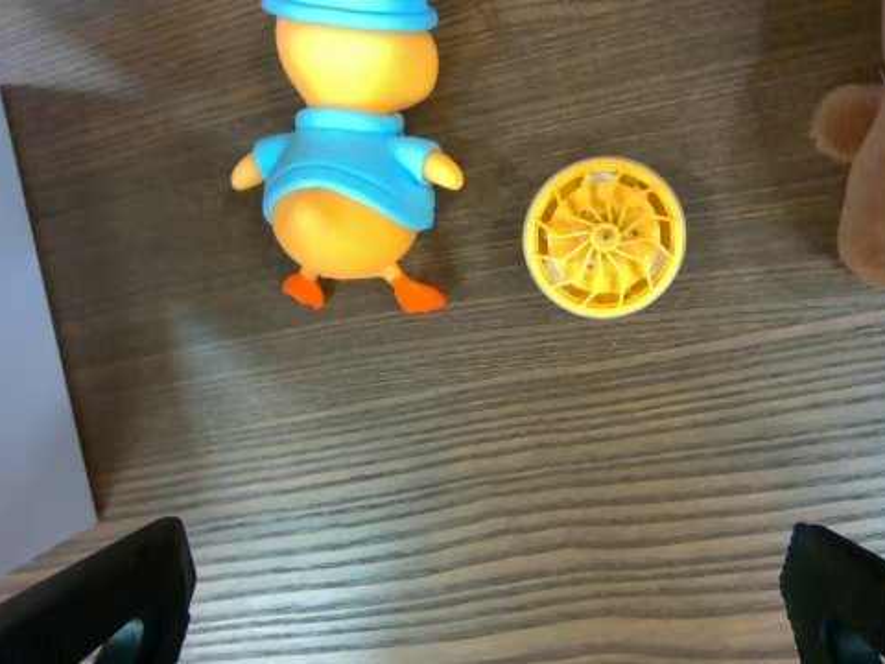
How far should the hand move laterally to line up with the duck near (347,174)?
left by 1.8 in

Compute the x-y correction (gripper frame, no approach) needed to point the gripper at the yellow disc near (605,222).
right by 1.4 in; up by 0.9 in

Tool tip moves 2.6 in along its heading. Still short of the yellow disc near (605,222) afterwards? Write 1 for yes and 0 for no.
1

